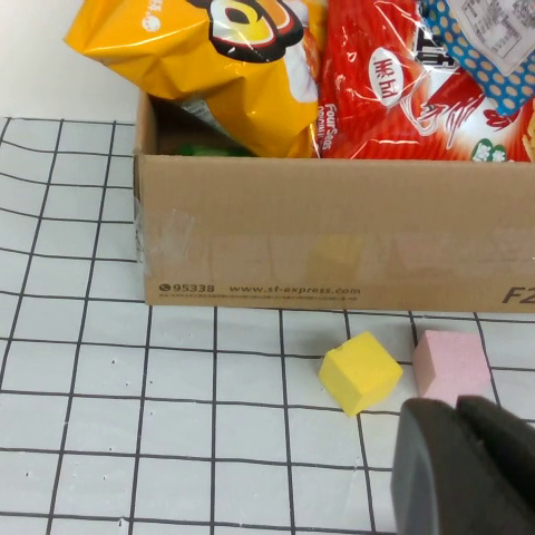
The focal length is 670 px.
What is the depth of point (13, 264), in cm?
52.4
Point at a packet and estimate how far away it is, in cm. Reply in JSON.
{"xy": [237, 61], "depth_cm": 40.7}
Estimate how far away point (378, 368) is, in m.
0.434
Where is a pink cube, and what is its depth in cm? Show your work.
Location: (450, 367)
Opposite edges: (414, 368), (488, 368)
Size in the image = 488 - 414 = 74 px
Actual size ≈ 4.7 cm
Depth = focal length × actual size / size in the image = 670 × 4.7 / 74 = 42.6 cm
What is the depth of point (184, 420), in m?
0.446
